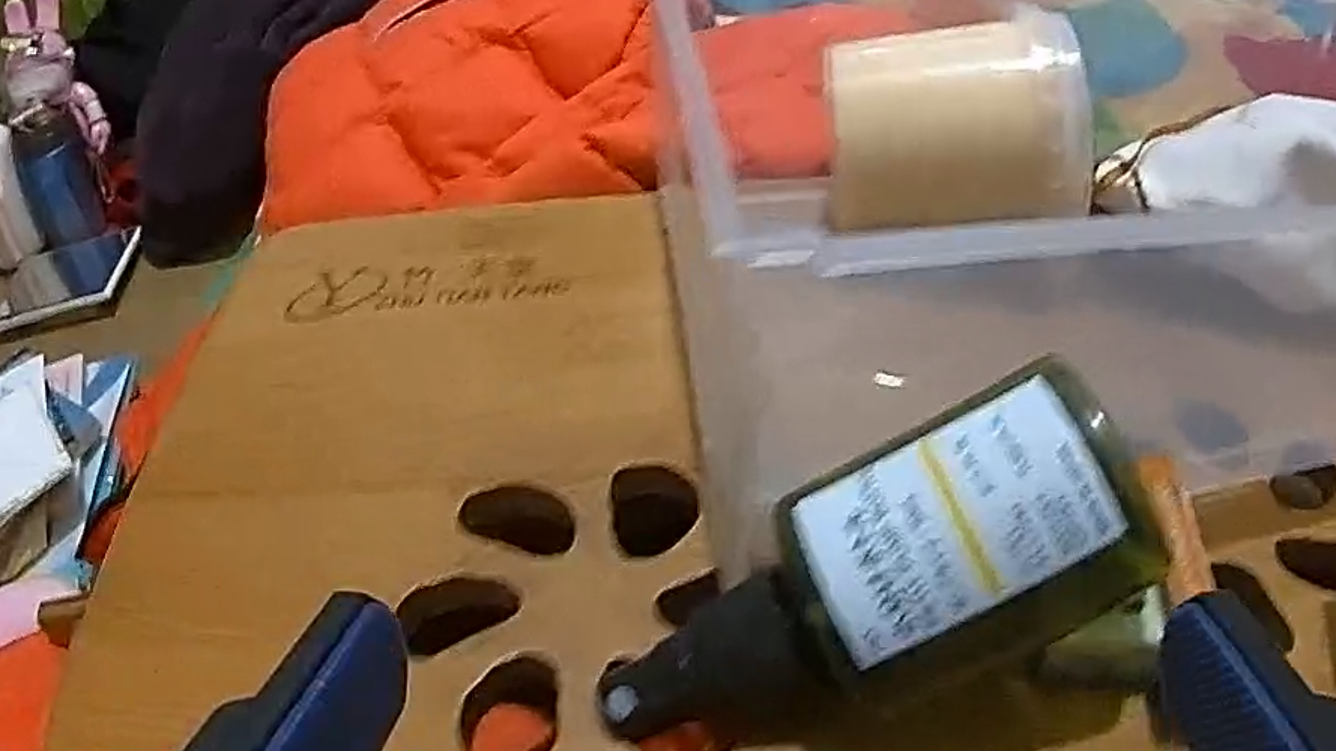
1. If the black cap at (740, 673) were stacked directly on top of the green bottle at (965, 545), which way would the black cap at (740, 673) have to shift sideways in the image: right or left?
Right
2. If the box drawn around the green bottle at (965, 545) is expanded until it covers the black cap at (740, 673) too, which vertical edge of the box stays where it was, the right or left one?
Right
